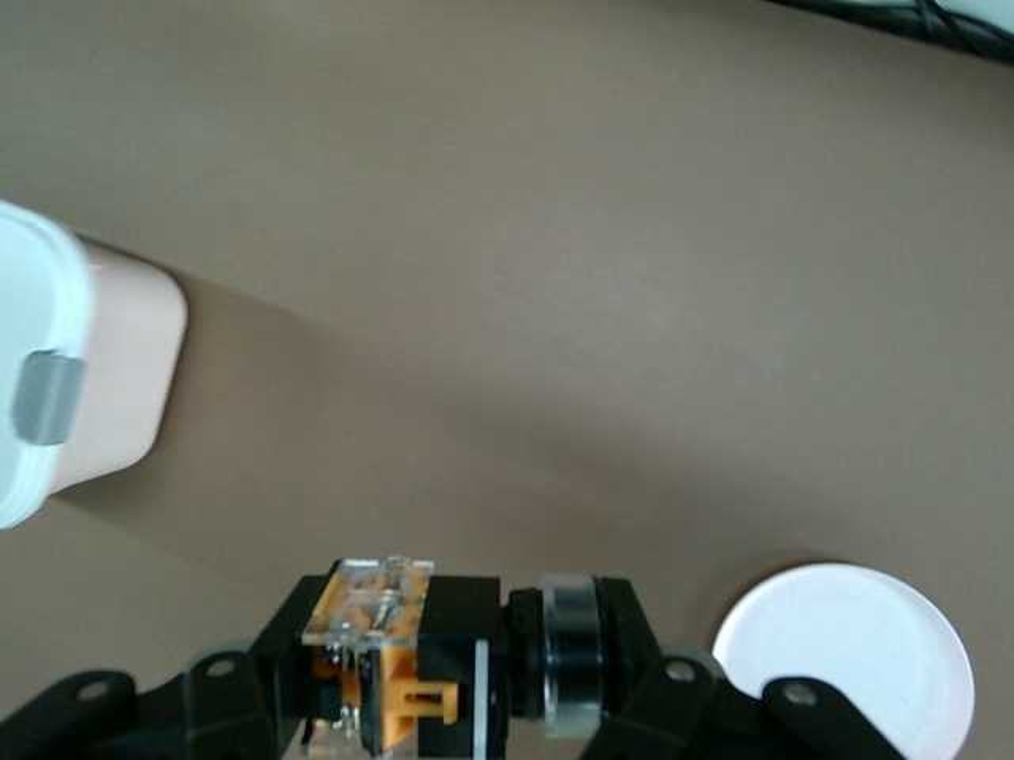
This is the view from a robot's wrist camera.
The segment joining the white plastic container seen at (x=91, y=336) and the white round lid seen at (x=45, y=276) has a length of 48mm.
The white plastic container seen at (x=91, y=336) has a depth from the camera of 435mm.
